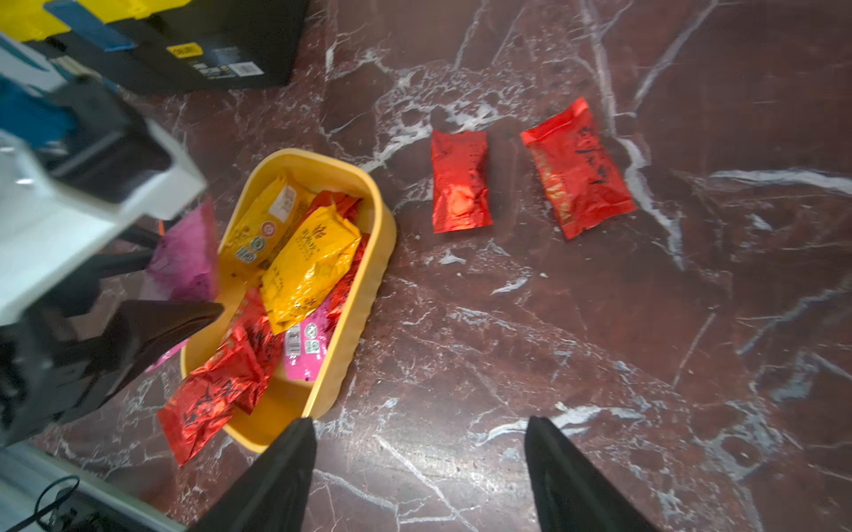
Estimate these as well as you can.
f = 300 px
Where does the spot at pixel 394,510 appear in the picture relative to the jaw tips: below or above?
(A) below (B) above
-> A
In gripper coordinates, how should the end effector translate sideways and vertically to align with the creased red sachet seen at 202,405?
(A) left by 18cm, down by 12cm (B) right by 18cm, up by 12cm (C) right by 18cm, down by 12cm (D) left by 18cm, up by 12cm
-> A
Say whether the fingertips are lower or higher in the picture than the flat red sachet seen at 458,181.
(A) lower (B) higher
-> A
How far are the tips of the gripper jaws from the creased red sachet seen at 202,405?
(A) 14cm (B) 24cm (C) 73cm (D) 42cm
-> B
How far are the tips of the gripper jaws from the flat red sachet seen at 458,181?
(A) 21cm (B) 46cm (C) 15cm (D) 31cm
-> A
